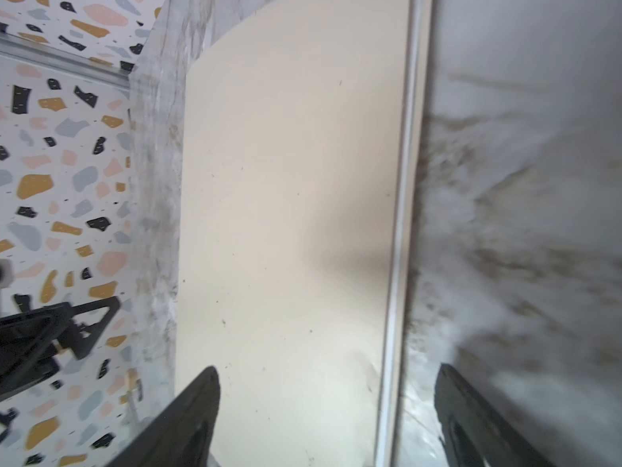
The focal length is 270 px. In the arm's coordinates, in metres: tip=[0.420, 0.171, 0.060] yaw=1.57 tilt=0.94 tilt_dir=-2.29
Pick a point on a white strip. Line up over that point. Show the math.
White strip: at (399, 236)
Going straight down, the gripper lands at: (378, 354)
Gap right in the picture ~ 0.013 m
Gap up in the picture ~ 0.048 m
Picture right, in the arm's axes = (cos(yaw), sin(yaw)) = (cos(1.57), sin(1.57)) = (0.001, 1.000)
Picture up, in the arm's axes = (-sin(yaw), cos(yaw)) = (-1.000, 0.001)
Move = gap right * picture right + gap up * picture up = 0.013 * (0.001, 1.000) + 0.048 * (-1.000, 0.001) = (-0.048, 0.013) m
Goal = tip + move = (0.420, 0.171) + (-0.048, 0.013) = (0.372, 0.184) m
Length of the move = sqrt((-0.048)**2 + 0.013**2) = 0.050 m
Lined up to begin with (within 0.02 m)? 0.050 >= 0.02, so no
